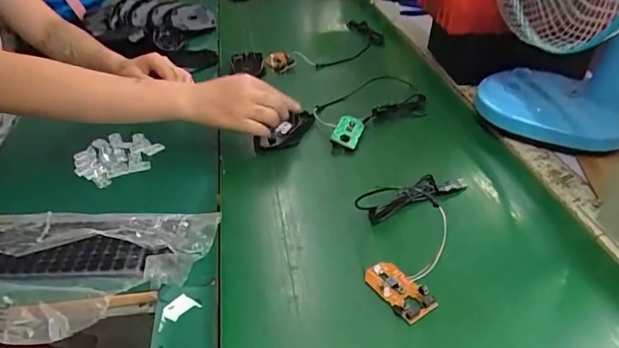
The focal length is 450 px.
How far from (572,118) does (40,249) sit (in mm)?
674

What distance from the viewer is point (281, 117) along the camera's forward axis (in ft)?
2.045

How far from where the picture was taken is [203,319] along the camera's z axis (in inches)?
15.81

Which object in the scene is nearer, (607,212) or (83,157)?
(607,212)

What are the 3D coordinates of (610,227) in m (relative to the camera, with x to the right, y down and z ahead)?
(0.316, 0.056, 0.477)

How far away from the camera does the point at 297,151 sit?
24.91 inches

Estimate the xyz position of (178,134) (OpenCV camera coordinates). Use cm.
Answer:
(-17.8, -5.4, 61.4)

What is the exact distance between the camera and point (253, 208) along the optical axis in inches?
23.94

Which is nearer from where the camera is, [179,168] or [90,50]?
[179,168]

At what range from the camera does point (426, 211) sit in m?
0.553

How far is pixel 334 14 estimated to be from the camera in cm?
145.3

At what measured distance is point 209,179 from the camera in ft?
1.937

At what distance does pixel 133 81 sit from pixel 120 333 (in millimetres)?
301

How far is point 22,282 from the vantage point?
421 mm

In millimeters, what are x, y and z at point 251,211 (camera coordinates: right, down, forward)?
(-78, 50, 606)

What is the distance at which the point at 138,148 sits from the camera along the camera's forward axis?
620mm

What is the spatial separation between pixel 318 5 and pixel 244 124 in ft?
2.958

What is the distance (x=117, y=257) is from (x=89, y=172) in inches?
6.56

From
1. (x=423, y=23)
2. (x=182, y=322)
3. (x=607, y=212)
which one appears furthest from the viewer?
(x=423, y=23)

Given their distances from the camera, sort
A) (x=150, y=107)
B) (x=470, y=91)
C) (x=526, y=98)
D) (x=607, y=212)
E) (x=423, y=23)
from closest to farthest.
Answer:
1. (x=607, y=212)
2. (x=150, y=107)
3. (x=526, y=98)
4. (x=470, y=91)
5. (x=423, y=23)

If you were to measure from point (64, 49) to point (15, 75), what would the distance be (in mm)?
245

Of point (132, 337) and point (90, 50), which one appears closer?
point (132, 337)
